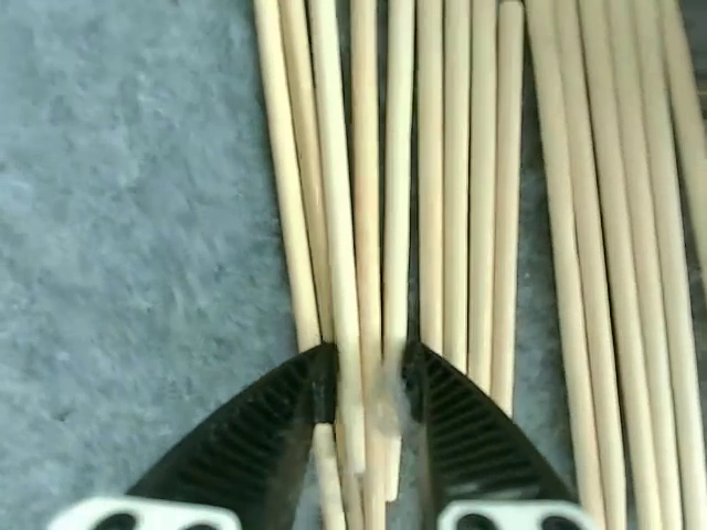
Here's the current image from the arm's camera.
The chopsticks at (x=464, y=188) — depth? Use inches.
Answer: Somewhere near 4.7 inches.
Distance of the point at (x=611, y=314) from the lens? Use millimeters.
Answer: 124 millimeters or so.
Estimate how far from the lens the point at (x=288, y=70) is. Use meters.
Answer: Roughly 0.114 meters.
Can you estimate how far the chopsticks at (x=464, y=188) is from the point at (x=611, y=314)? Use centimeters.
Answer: They're about 4.9 centimeters apart.
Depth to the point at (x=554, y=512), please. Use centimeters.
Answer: 7.7 centimeters, roughly.
